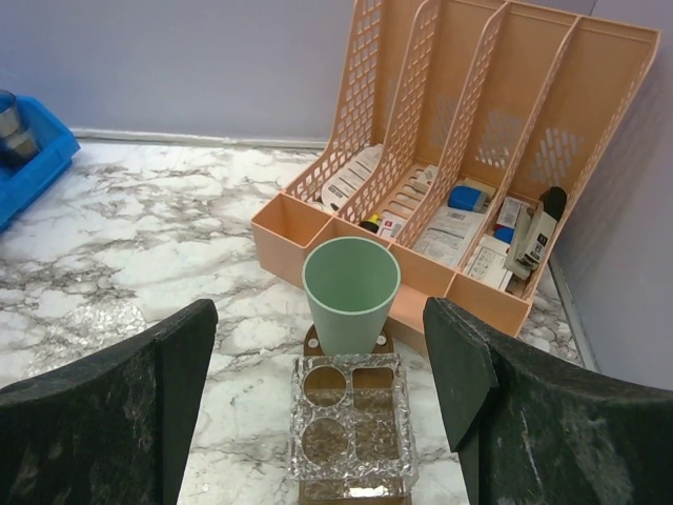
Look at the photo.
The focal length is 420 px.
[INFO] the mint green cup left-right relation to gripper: right
